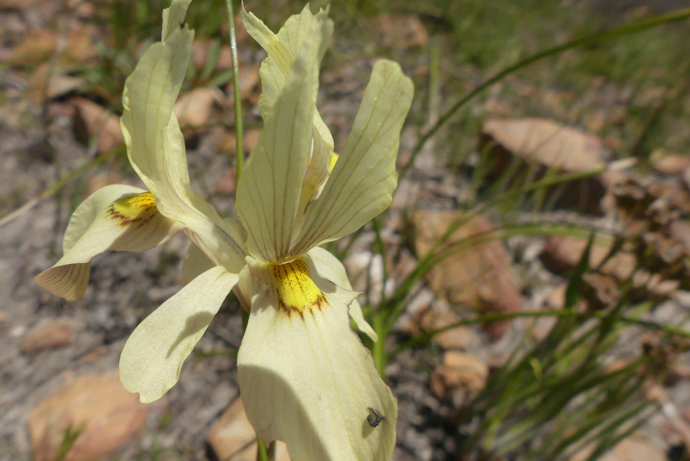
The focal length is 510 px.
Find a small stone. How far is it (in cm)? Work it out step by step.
Pixel: (469, 266)
Opposite edges: (424, 210), (509, 326)
Apparent span = sqrt((509 - 424)**2 + (326 - 210)**2) = 144 px
Real span ~ 6.5 cm
Distance = focal length * real span / apparent span = 510 * 6.5 / 144 = 23.0 cm
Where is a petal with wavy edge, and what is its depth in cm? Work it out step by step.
Pixel: (283, 154)
Opposite edges: (256, 256), (322, 11)
Apparent span = sqrt((322 - 256)**2 + (256 - 11)**2) = 254 px
Real span ~ 4.2 cm
Distance = focal length * real span / apparent span = 510 * 4.2 / 254 = 8.4 cm
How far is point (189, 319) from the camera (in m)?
0.088
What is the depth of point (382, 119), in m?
0.085
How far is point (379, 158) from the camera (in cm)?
8.7
